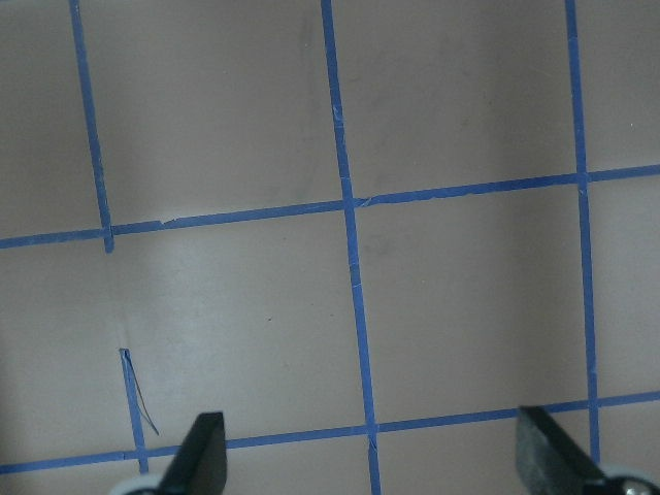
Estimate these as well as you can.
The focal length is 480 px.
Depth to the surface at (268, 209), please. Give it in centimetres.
Judging by eye, the surface at (268, 209) is 48.6 centimeters from the camera.

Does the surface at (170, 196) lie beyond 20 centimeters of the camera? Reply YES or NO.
YES

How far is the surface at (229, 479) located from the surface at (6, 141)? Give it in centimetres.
The segment joining the surface at (229, 479) and the surface at (6, 141) has a length of 41.6 centimeters.

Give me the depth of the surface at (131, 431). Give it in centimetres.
The surface at (131, 431) appears at a camera distance of 50.8 centimeters.

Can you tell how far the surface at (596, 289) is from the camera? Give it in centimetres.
Relative to the camera, the surface at (596, 289) sits at a depth of 49.8 centimeters.

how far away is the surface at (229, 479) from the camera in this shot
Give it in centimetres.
The depth at the surface at (229, 479) is 51.6 centimeters.

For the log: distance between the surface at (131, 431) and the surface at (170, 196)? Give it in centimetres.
The direct distance between the surface at (131, 431) and the surface at (170, 196) works out to 25.3 centimeters.

